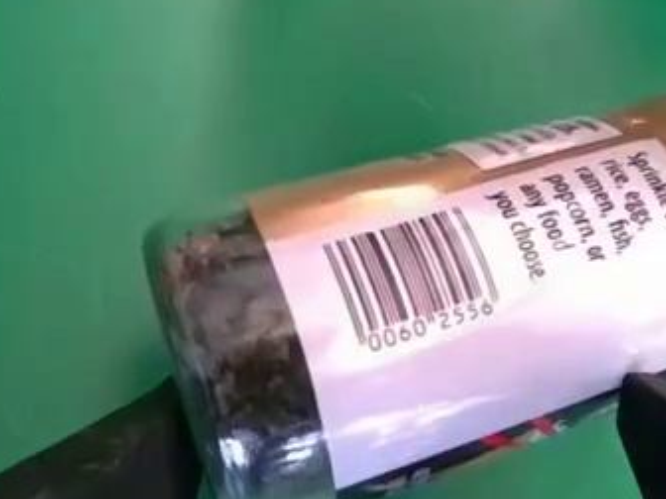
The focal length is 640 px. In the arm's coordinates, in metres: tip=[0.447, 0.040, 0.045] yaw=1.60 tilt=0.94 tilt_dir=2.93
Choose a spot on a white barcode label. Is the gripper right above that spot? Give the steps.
White barcode label: at (480, 301)
Going straight down, the gripper lands at: (412, 409)
Error right in the picture ≈ 0.000 m
Error up in the picture ≈ 0.007 m
Picture right, in the arm's axes = (cos(yaw), sin(yaw)) = (cos(1.60), sin(1.60)) = (-0.029, 1.000)
Picture up, in the arm's axes = (-sin(yaw), cos(yaw)) = (-1.000, -0.029)
Move = error right * picture right + error up * picture up = 0.000 * (-0.029, 1.000) + 0.007 * (-1.000, -0.029) = (-0.007, 0.000) m
Target = tip + move = (0.447, 0.040) + (-0.007, 0.000) = (0.440, 0.040) m
Length of the move = sqrt((-0.007)^2 + 0.000^2) = 0.007 m
Lined up (within 0.02 m)? 0.007 < 0.02, so yes
